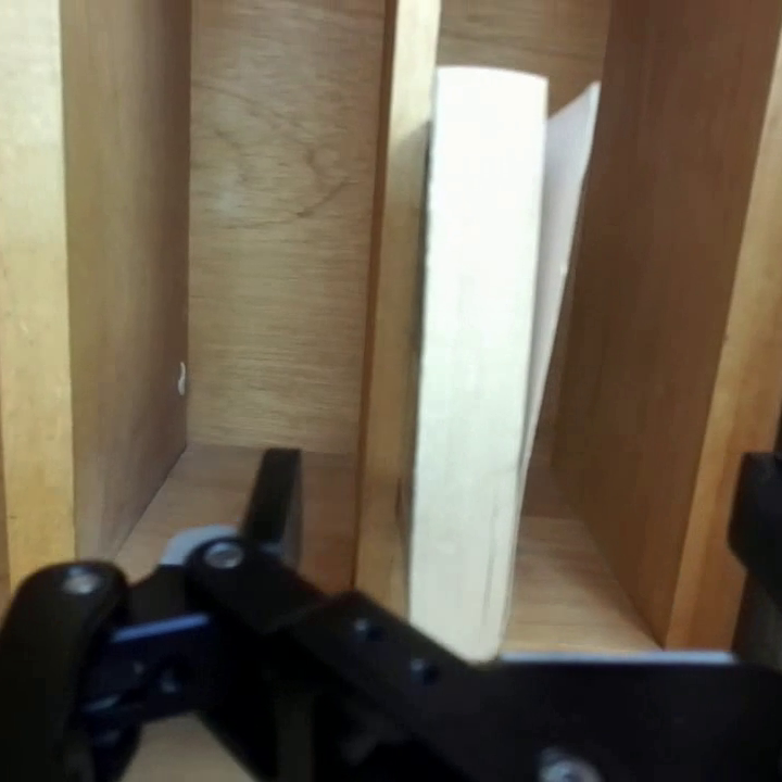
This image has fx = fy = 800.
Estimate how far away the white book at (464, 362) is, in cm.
16.1
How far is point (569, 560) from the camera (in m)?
0.260
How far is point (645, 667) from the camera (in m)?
0.095
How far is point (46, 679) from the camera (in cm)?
8.9
